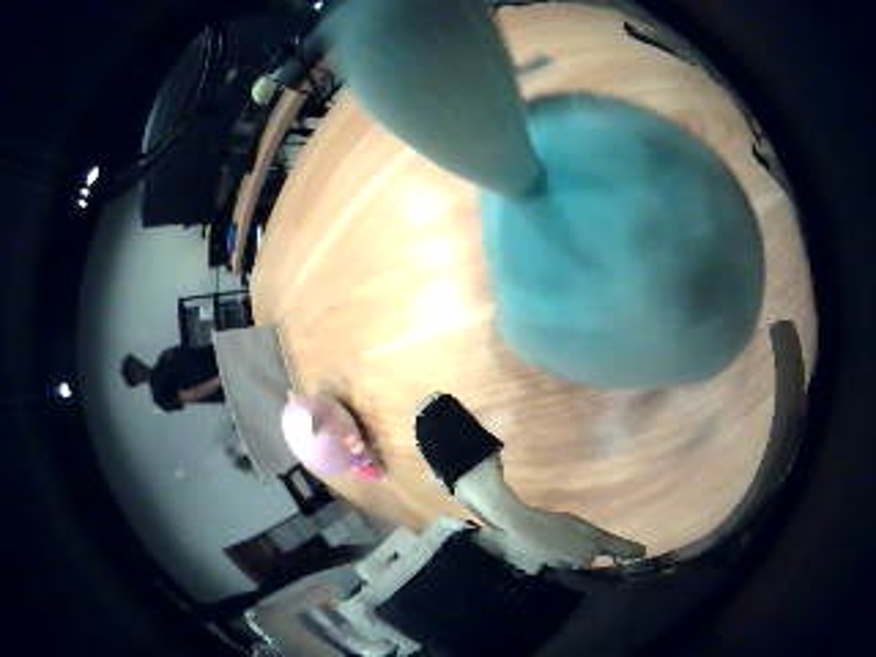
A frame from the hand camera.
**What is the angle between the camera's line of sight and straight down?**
35 deg

